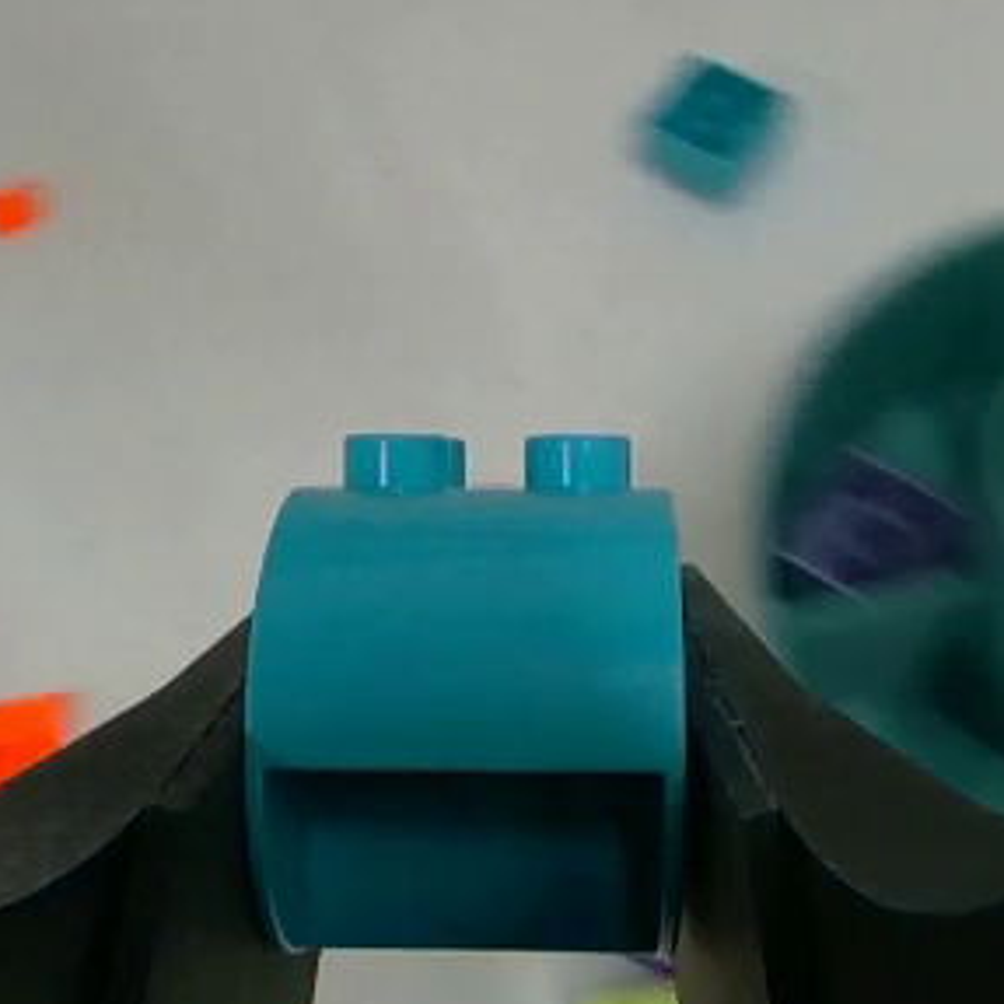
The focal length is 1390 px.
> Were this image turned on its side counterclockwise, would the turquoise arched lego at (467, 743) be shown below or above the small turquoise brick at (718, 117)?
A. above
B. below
B
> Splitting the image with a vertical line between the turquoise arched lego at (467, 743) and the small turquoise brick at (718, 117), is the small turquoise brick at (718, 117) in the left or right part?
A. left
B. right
B
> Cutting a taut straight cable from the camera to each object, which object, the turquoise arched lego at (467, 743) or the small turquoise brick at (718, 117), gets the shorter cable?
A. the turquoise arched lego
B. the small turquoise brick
A
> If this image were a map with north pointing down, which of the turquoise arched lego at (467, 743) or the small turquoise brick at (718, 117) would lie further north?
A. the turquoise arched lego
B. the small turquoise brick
A
